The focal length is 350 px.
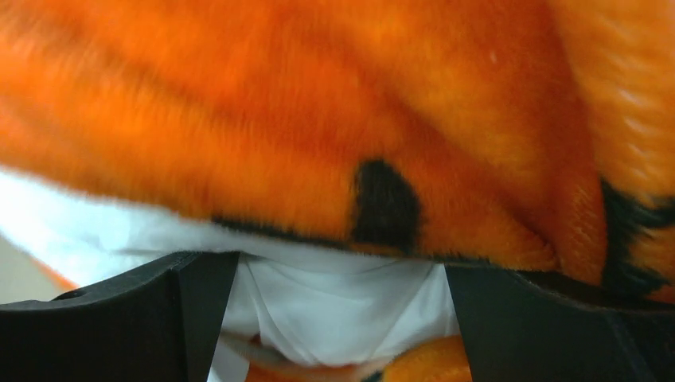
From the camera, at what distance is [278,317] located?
11.0cm

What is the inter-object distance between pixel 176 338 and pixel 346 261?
4.8 cm

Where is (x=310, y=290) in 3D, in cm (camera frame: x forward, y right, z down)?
(10.8, -1.0, 2.9)

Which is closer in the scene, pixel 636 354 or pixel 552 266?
pixel 636 354

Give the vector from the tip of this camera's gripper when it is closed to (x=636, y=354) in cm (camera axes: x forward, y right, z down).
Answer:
(-11.0, 3.6, 0.3)

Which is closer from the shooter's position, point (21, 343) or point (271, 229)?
point (21, 343)

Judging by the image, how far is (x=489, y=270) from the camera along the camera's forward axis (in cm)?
7.8

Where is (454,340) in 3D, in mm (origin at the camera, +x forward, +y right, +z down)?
(94, 30, 39)

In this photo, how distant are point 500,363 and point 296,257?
5.7 cm

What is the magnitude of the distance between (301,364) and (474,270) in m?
0.070

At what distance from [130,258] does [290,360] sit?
0.198 feet

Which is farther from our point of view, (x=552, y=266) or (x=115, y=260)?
(x=115, y=260)

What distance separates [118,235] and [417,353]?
95 millimetres

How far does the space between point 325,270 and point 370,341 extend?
28 mm

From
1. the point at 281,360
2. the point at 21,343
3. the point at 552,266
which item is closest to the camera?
the point at 21,343

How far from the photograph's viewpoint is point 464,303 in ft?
0.290

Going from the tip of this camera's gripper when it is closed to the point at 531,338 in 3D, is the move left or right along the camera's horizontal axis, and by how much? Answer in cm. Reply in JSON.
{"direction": "right", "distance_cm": 3.2}

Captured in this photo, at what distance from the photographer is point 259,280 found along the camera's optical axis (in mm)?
109

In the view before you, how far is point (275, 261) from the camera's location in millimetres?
104

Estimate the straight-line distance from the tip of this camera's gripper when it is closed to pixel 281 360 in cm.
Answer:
5.5

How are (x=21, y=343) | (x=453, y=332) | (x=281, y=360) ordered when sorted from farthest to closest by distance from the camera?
(x=281, y=360) → (x=453, y=332) → (x=21, y=343)

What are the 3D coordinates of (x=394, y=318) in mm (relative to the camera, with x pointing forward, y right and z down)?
(109, 16, 38)

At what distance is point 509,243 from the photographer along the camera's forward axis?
0.073 metres

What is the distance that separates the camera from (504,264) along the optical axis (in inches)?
2.93

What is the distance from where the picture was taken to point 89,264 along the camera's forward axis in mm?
101

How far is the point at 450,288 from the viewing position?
0.328 ft
